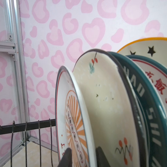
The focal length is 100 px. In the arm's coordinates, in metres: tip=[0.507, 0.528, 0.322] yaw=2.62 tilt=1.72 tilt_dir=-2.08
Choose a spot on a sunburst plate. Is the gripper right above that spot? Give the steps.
Sunburst plate: pixel (73, 116)
Going straight down, the gripper lands at: (81, 153)
Gap right in the picture: about -0.011 m
Gap up in the picture: about 0.053 m
Picture right, in the arm's axes = (cos(yaw), sin(yaw)) = (cos(2.62), sin(2.62)) = (-0.867, 0.498)
Picture up, in the arm's axes = (-sin(yaw), cos(yaw)) = (-0.498, -0.867)
Move = gap right * picture right + gap up * picture up = -0.011 * (-0.867, 0.498) + 0.053 * (-0.498, -0.867) = (-0.017, -0.051) m
Target = tip + move = (0.507, 0.528) + (-0.017, -0.051) = (0.490, 0.477) m
Distance to move = sqrt((-0.017)^2 + (-0.051)^2) = 0.054 m
Lined up (within 0.02 m)? 0.054 >= 0.02, so no
